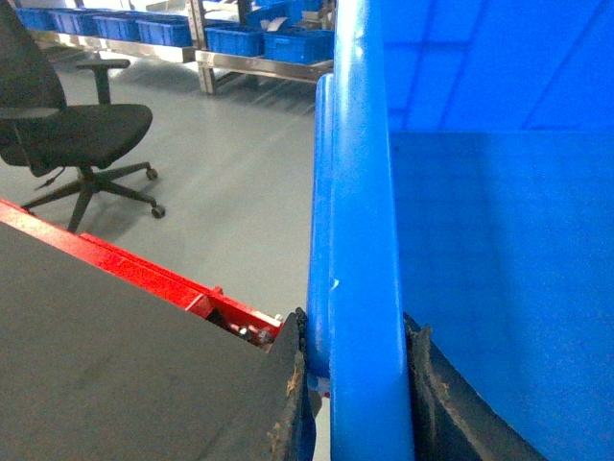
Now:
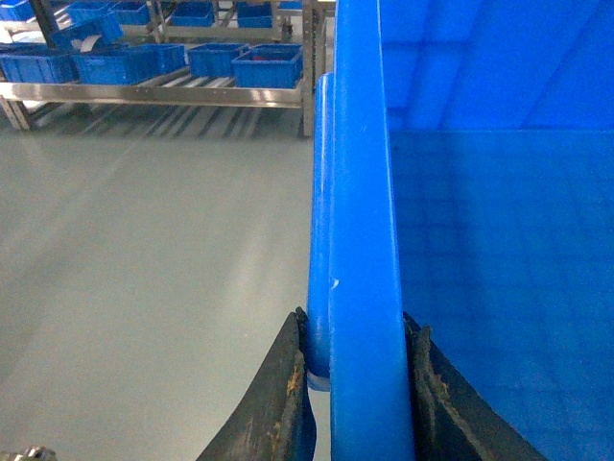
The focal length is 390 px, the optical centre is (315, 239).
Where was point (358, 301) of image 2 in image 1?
moved
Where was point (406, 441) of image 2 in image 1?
on the gripper
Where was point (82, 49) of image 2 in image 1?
[269, 29]
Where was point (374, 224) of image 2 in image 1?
moved
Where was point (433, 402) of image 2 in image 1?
on the gripper
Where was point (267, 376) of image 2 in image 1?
on the gripper
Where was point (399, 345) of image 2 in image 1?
on the gripper
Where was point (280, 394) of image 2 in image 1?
on the gripper
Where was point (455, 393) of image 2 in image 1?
on the gripper
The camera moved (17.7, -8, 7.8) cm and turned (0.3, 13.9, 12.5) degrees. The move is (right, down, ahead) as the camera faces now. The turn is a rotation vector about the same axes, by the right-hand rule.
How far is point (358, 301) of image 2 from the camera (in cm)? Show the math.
Same point in image 1: it moved, so can't triangulate
Depth ≈ 8.1 cm
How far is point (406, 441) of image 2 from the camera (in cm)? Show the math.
Same point in image 1: it moves with the camera, so can't triangulate
Depth ≈ 6.8 cm
